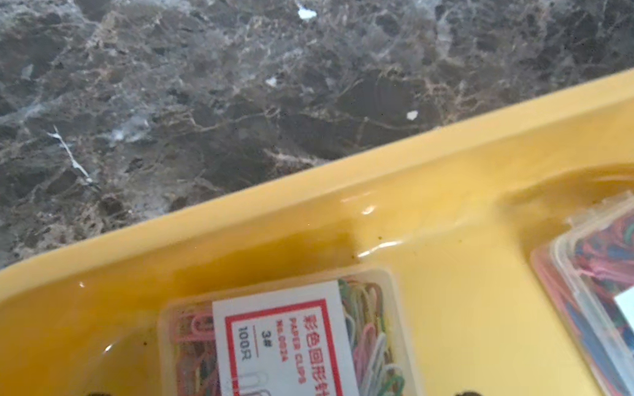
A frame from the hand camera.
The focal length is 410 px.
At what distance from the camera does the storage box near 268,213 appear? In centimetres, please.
8.2 cm
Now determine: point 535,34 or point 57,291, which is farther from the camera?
Point 535,34
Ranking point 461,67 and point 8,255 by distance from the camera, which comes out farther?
Point 461,67
